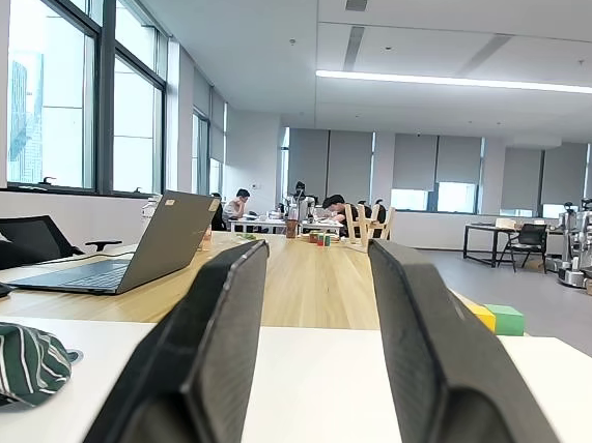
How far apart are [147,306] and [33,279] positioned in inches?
11.96

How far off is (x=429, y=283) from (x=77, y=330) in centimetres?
49.5

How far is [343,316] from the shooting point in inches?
21.30

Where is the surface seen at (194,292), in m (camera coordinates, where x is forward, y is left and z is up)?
(0.067, 0.022, -0.015)

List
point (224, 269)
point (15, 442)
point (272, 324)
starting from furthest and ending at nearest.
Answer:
point (272, 324) → point (15, 442) → point (224, 269)

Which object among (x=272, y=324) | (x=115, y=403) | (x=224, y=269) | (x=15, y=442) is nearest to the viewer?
(x=115, y=403)

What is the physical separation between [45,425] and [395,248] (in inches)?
12.60

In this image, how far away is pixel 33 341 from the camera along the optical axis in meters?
0.284

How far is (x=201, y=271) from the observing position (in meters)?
0.072

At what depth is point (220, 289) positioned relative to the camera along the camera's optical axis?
6.7cm

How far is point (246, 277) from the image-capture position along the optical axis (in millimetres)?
77

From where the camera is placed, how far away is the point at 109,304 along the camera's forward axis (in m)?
0.548

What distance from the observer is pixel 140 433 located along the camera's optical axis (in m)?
0.049

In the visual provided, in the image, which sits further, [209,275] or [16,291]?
[16,291]

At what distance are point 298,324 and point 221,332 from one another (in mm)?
452

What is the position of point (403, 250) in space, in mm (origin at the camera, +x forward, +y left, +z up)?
(79, -28, -8)

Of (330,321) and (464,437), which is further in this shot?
(330,321)

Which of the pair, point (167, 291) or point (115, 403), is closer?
point (115, 403)

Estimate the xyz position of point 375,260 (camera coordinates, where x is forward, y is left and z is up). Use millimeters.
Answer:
(87, -23, -11)

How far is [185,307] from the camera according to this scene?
0.211ft

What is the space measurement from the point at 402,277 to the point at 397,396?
0.028 meters

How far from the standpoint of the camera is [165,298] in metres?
0.596

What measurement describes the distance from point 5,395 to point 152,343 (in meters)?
0.327
